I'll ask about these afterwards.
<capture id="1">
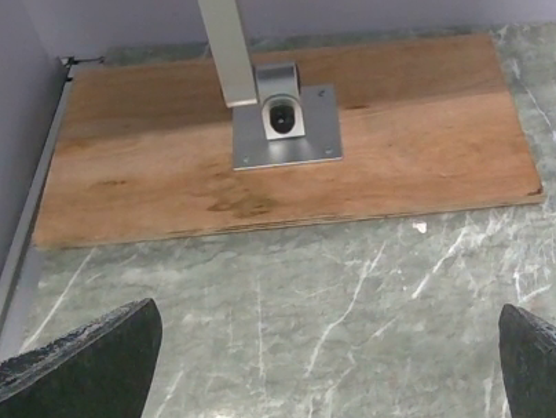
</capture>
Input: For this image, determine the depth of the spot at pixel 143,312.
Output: 14cm
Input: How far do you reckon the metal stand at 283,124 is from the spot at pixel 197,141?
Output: 9cm
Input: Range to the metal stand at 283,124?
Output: 53cm
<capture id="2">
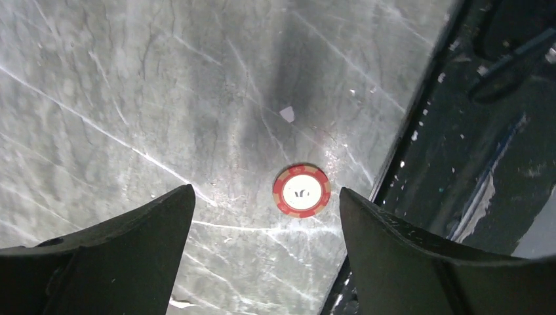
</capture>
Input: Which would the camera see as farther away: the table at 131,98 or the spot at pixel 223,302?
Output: the spot at pixel 223,302
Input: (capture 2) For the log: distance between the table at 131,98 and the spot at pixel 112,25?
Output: 4cm
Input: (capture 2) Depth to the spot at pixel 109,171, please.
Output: 19cm
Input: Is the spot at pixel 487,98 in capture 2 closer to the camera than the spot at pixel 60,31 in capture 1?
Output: yes
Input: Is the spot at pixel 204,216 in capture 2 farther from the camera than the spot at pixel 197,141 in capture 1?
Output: no
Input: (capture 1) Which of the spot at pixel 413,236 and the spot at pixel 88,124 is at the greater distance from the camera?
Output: the spot at pixel 88,124
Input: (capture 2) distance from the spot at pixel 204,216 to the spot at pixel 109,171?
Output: 7cm
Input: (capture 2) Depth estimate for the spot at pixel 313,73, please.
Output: 17cm
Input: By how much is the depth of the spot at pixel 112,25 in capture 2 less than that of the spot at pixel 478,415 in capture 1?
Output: 24cm
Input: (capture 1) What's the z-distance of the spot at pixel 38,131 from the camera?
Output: 65cm
